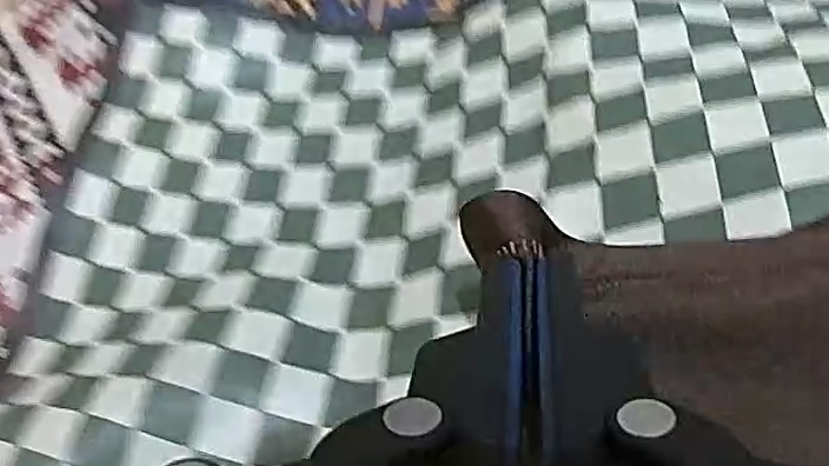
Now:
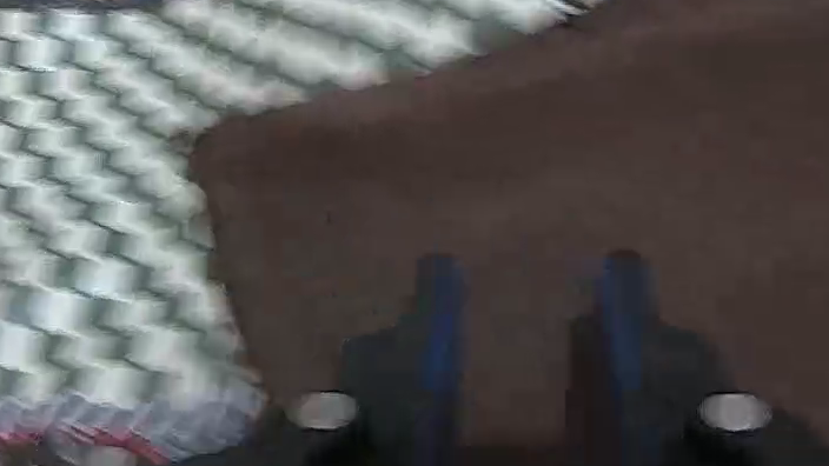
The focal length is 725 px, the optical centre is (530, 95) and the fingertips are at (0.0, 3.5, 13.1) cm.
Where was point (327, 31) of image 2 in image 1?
[617, 110]
